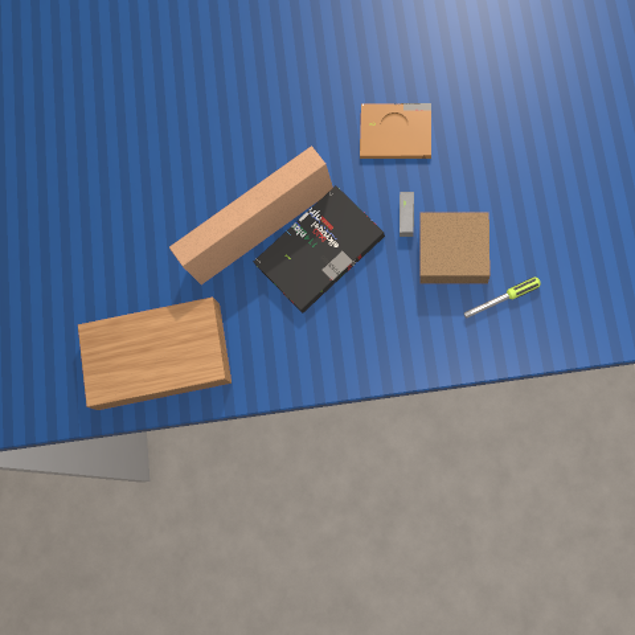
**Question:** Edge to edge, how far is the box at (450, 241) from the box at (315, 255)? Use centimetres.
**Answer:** 5.2

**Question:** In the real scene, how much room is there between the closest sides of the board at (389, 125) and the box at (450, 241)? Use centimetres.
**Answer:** 10.2

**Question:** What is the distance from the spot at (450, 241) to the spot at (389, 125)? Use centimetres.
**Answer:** 21.9

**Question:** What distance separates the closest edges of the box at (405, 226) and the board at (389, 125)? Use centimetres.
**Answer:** 6.1

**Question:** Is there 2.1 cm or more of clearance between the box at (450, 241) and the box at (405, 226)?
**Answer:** no

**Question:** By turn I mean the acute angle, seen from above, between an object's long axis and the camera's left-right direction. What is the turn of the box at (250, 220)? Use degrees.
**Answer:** 36

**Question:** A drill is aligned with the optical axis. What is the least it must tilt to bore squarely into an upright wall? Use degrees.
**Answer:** 75

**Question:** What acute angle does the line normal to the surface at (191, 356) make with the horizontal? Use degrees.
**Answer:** 90

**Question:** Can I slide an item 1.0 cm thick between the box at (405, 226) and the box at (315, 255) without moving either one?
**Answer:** yes

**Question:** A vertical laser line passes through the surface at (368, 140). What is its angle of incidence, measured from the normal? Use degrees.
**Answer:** 0

